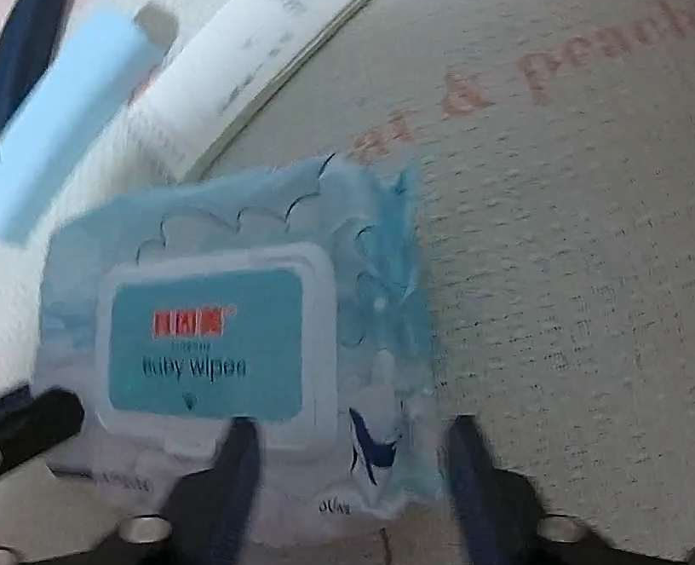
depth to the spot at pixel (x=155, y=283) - 0.156 m
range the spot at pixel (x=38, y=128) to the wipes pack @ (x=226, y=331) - 0.213 m
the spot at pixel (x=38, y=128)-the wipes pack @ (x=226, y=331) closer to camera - the wipes pack @ (x=226, y=331)
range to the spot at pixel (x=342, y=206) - 0.143 m
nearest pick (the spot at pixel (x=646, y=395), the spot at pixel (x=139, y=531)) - the spot at pixel (x=139, y=531)
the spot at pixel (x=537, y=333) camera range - 0.157 m
